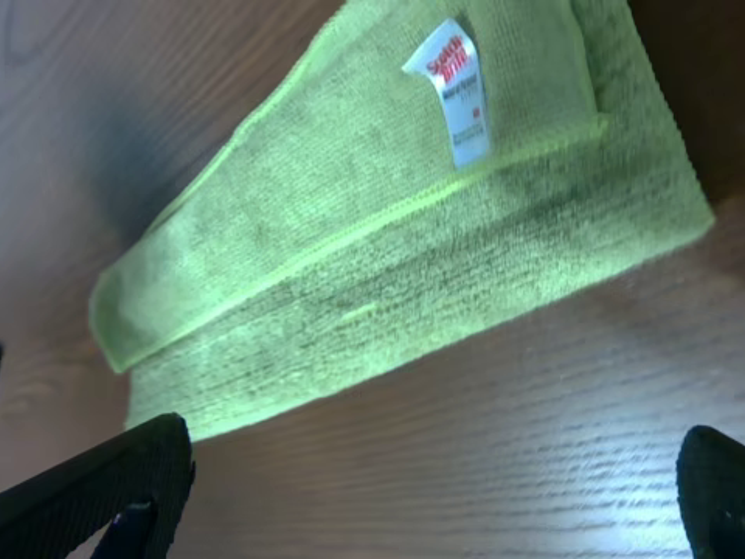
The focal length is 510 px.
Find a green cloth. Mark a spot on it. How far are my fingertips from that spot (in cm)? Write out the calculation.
Where the fingertips would meet: pixel (430, 462), depth ≈ 9.5 cm
Green cloth: pixel (337, 253), depth ≈ 19.3 cm
Ahead = object depth - fingertip depth = 19.3 - 9.5 = 9.8 cm
Right of the fingertips ≈ -3.6 cm
Down from the fingertips ≈ -4.4 cm
Straight-line distance = √(ahead² + right² + down²) = √(9.8² + (-3.6)² + (-4.4)²) = 11.3 cm
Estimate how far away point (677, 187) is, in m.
0.13
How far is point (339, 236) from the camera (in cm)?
19.1
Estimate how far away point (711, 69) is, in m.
0.13
